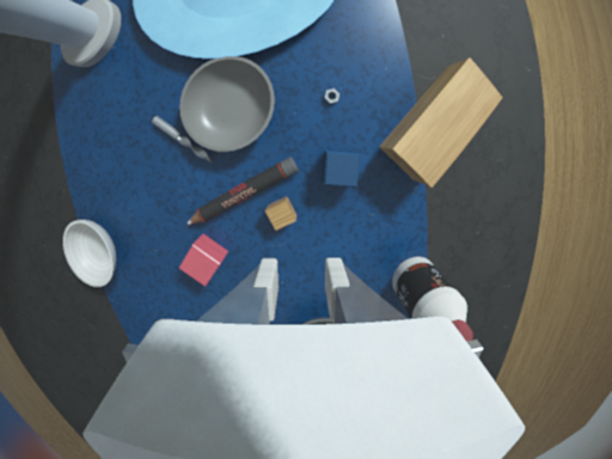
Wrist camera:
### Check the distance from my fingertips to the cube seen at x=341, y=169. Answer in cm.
roughly 12.0 cm

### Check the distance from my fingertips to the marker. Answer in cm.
roughly 13.2 cm

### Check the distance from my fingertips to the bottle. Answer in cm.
roughly 14.4 cm

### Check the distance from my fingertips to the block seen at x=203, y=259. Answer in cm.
roughly 14.6 cm

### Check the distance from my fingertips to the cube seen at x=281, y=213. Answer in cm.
roughly 11.3 cm

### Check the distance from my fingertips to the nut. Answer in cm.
roughly 18.1 cm

